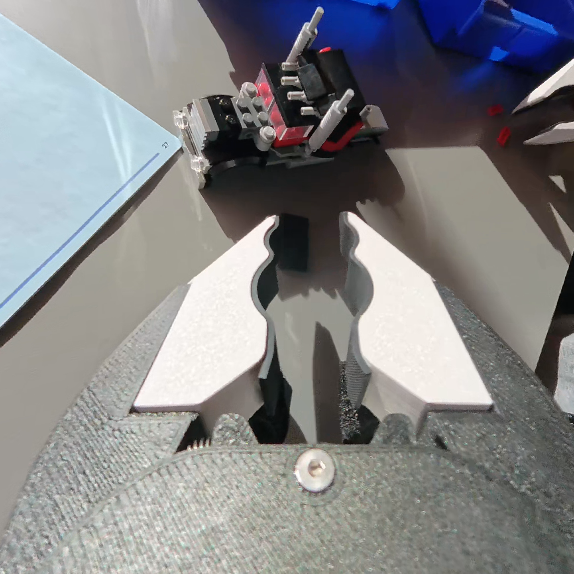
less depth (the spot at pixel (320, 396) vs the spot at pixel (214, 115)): the spot at pixel (214, 115)
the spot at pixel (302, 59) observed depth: 140 mm
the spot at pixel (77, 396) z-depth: 133 mm
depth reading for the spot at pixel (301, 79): 138 mm
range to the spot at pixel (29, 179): 140 mm
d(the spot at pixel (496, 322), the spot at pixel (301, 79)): 205 mm
